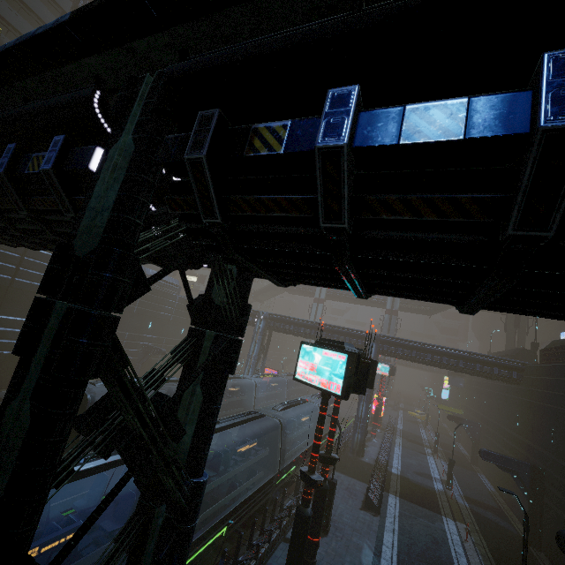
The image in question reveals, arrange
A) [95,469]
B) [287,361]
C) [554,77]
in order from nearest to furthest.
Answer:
[554,77]
[95,469]
[287,361]

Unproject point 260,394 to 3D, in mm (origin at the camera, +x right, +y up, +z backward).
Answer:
(-2171, -11211, -28359)

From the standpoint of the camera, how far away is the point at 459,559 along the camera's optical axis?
15.4 meters

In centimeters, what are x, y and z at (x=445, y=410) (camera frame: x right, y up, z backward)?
(2681, -2100, -4650)

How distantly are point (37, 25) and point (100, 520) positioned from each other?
45970mm

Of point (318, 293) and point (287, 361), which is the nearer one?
point (318, 293)

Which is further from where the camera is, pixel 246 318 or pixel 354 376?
pixel 354 376

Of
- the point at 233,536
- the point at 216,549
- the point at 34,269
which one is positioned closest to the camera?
the point at 216,549

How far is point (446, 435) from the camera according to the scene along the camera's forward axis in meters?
48.3

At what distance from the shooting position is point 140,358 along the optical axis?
34.8m

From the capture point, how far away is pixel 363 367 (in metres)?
9.56

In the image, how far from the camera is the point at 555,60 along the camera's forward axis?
1.65 metres

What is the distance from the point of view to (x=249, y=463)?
13102 mm

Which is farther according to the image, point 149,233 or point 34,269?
point 34,269

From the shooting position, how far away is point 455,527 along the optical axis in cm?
1872

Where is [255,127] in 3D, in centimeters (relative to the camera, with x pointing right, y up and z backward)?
(-25, 145, -264)

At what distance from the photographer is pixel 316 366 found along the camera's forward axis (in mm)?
10250

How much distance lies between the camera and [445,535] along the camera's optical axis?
17406mm

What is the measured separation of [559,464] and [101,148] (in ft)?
89.5

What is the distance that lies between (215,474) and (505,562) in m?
18.1

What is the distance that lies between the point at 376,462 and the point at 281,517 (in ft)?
45.6

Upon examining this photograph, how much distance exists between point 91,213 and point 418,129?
338 centimetres

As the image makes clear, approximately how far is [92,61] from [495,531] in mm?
30525
